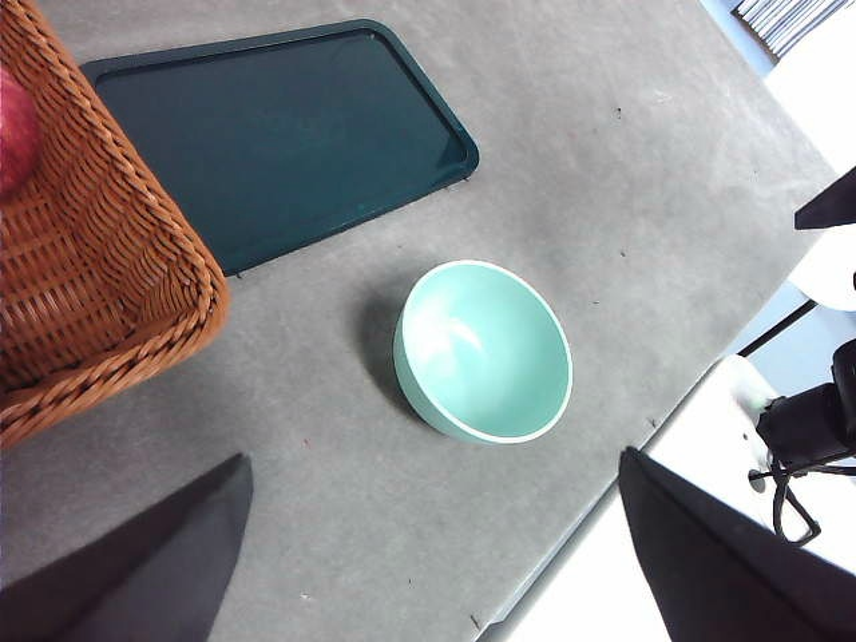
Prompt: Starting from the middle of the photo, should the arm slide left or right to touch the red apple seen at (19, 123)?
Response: Left.

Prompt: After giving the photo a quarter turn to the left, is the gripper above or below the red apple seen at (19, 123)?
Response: Above.

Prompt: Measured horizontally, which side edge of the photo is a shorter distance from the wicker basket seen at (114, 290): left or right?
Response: Left.

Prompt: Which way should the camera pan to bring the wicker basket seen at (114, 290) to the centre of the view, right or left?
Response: Left.

